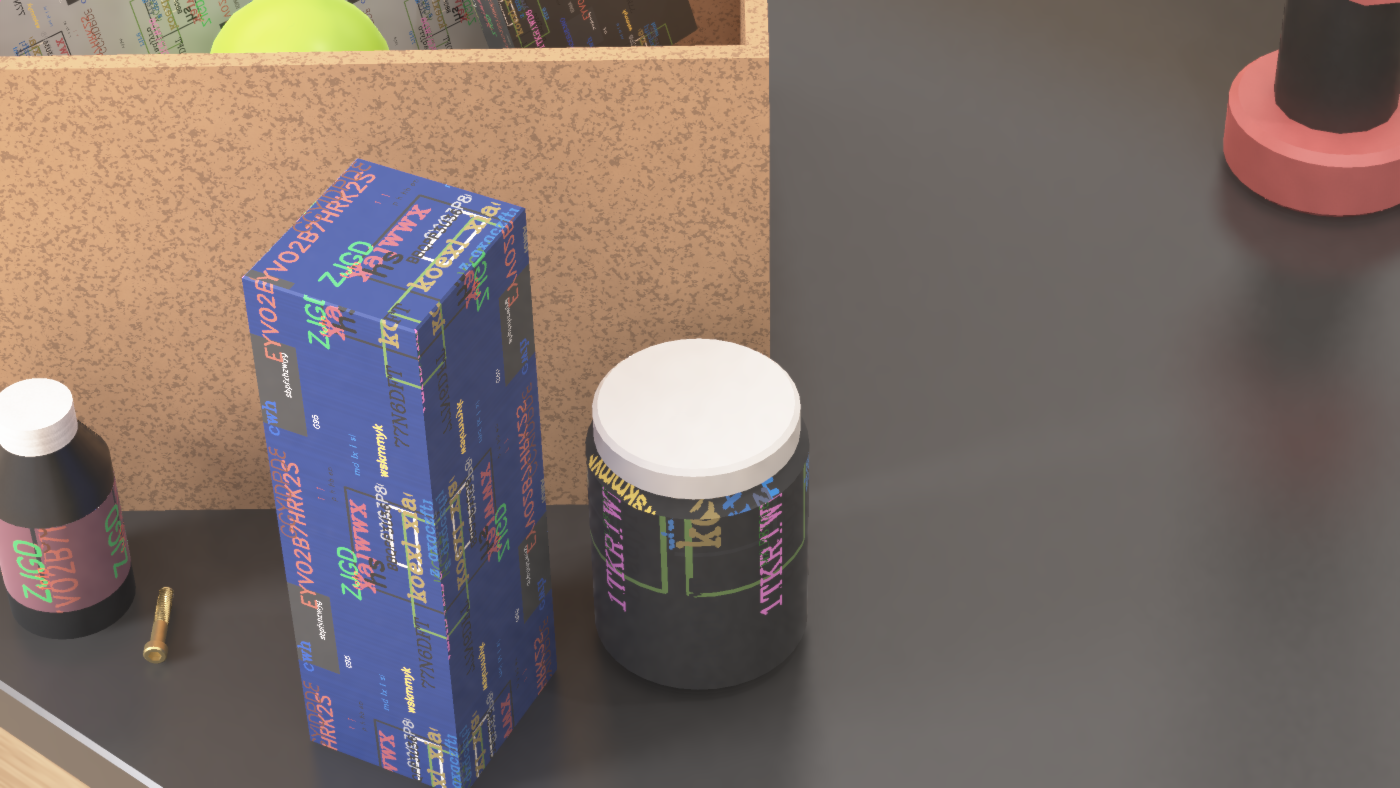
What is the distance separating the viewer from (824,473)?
1.259 m

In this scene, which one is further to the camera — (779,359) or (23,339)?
(779,359)

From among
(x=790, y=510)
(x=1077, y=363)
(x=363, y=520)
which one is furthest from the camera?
(x=1077, y=363)

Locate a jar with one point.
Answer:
[698,513]

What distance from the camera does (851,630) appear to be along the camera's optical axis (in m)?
1.191

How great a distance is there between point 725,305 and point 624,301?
39mm

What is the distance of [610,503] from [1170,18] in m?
0.523

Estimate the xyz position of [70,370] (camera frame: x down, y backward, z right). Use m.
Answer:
(-0.009, -1.200, -0.248)

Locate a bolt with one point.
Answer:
(160, 628)

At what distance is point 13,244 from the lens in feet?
3.800

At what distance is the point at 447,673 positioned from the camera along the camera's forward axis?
1085mm

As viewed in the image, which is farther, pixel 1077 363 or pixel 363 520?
pixel 1077 363

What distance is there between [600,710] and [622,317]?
0.499 ft

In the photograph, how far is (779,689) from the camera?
3.830ft

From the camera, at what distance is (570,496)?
1.245 metres

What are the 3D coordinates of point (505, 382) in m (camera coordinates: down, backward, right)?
(-0.004, -1.055, -0.067)

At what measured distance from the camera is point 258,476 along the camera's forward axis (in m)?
1.237

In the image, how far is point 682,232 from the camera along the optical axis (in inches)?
45.48

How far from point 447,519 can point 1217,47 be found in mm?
596
